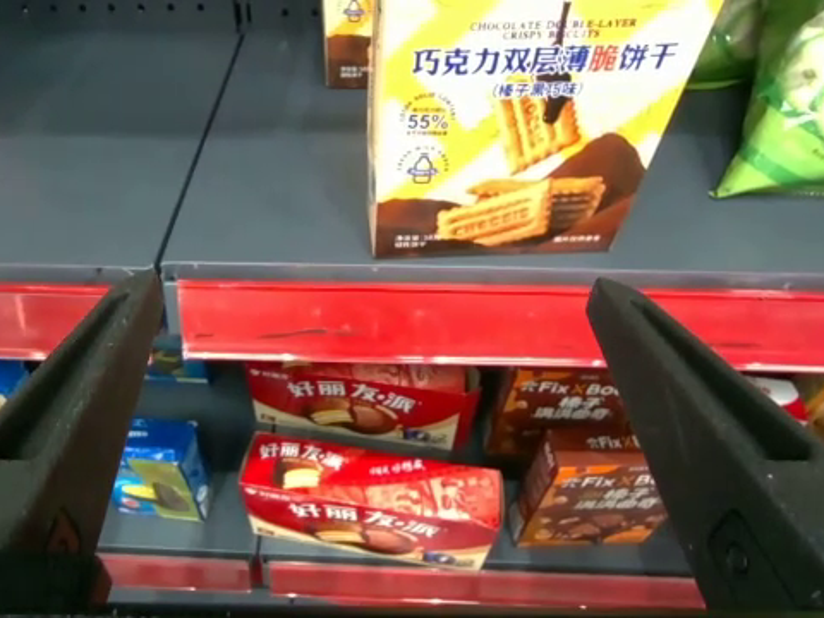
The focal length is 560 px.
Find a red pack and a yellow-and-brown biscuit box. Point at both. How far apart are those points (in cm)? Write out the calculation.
Red pack: at (407, 508), depth ≈ 51.4 cm
Yellow-and-brown biscuit box: at (526, 88), depth ≈ 21.6 cm
Gap across the image ≈ 26.9 cm
Depth gap = 51.4 − 21.6 = 29.8 cm
Distance = √(gap across the image² + depth gap²) = √(26.9² + 29.8²) = 40.1 cm
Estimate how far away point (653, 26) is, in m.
0.20
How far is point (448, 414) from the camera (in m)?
0.63
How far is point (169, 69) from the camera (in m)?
0.41
